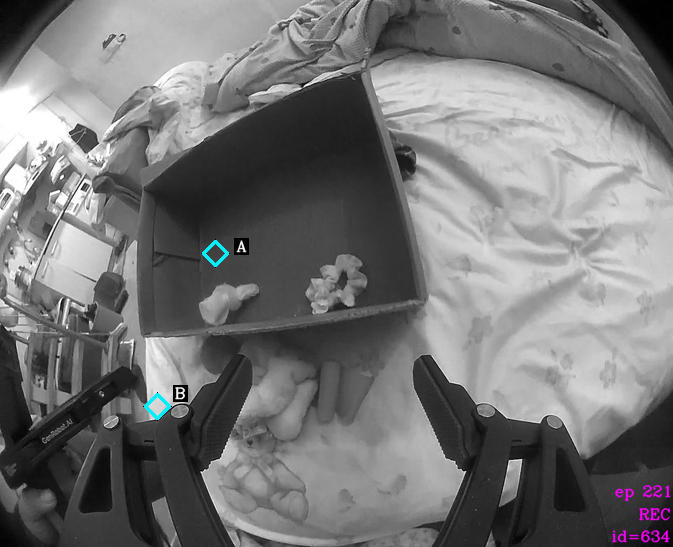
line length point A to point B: 26 centimeters
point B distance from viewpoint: 30 centimeters
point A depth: 32 centimeters
